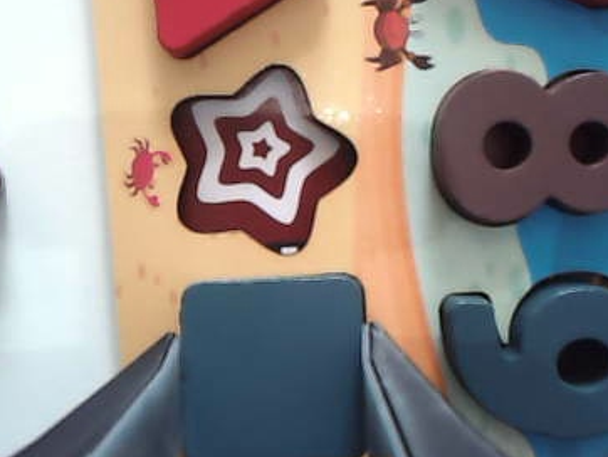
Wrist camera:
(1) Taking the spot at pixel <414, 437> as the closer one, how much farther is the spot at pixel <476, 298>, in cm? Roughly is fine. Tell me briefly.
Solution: Estimated 7 cm.
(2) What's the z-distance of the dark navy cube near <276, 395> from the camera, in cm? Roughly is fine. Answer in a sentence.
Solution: I'd estimate 11 cm.
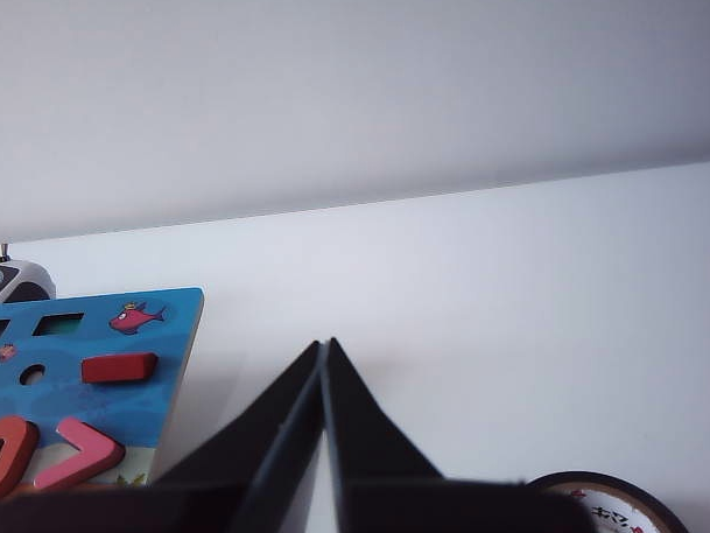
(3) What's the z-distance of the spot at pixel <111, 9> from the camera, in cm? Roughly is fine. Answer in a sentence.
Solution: I'd estimate 51 cm.
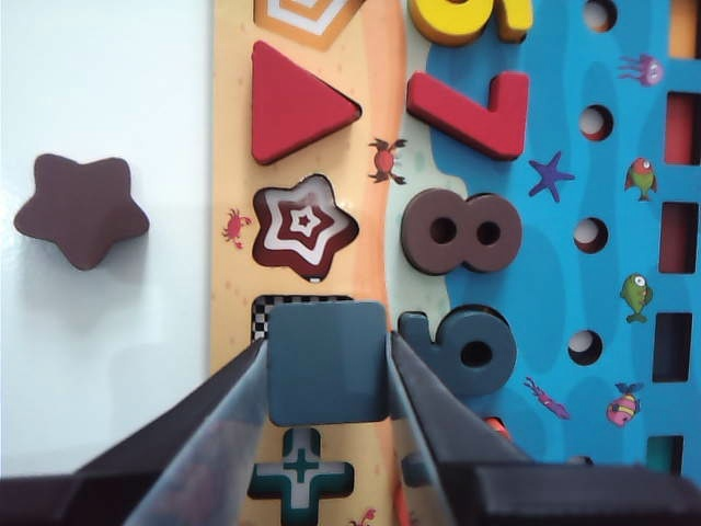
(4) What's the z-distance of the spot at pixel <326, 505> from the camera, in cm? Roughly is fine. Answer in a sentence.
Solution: I'd estimate 16 cm.
